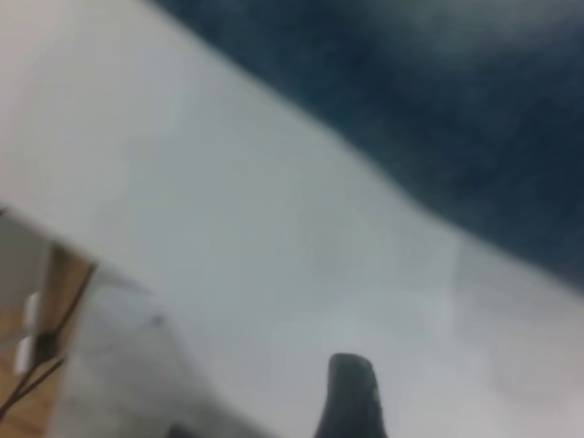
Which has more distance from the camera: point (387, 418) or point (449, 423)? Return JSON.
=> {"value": "point (449, 423)"}
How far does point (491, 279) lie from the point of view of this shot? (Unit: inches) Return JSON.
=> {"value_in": 8.5}
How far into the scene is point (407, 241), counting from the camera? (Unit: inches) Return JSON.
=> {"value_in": 8.8}
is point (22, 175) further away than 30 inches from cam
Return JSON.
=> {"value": false}
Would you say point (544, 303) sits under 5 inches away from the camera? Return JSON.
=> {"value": false}
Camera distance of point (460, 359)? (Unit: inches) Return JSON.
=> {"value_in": 8.8}
